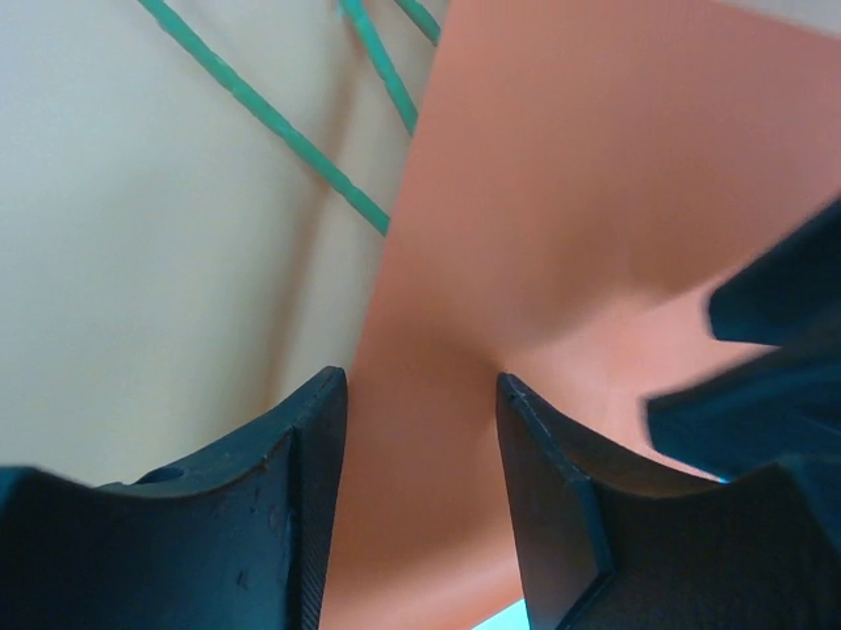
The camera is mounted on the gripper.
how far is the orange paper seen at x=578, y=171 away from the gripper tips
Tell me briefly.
Measured from the fingertips, the orange paper seen at x=578, y=171 is 3.2 in away.

